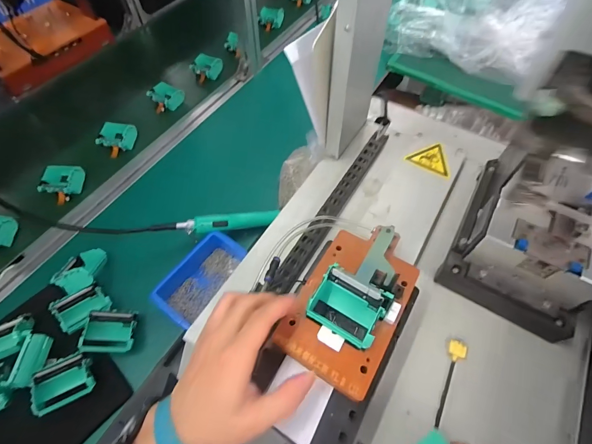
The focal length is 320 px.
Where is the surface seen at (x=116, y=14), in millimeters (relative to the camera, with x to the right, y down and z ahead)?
(-564, -652, 976)

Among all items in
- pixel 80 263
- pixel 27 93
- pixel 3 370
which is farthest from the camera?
pixel 27 93

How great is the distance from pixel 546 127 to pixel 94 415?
0.642 meters

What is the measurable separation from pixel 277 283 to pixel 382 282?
14.9 cm

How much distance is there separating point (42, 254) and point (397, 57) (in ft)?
3.143

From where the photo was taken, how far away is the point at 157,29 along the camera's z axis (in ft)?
3.451

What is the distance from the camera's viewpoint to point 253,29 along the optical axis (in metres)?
0.782

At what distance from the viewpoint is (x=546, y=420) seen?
1.190ft

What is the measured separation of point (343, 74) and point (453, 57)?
64.0cm

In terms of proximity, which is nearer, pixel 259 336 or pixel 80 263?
pixel 259 336

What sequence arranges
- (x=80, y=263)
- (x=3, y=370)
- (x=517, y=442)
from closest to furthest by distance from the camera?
(x=517, y=442) < (x=3, y=370) < (x=80, y=263)

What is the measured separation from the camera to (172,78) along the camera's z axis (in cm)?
103.4

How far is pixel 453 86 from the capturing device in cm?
86.0

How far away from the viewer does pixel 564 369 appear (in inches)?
15.65

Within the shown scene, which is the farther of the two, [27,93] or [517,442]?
[27,93]

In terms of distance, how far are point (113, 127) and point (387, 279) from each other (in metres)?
0.725

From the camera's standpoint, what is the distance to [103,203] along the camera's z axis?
670 millimetres

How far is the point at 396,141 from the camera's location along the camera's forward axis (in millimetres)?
582

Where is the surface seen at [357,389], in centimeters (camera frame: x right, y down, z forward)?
(5.6, 15.0, 30.1)

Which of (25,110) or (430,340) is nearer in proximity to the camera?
(430,340)

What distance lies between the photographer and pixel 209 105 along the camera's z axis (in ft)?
2.730

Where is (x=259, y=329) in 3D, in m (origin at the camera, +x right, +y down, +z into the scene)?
(-0.031, 0.090, 0.280)

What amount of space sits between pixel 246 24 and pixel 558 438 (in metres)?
0.904
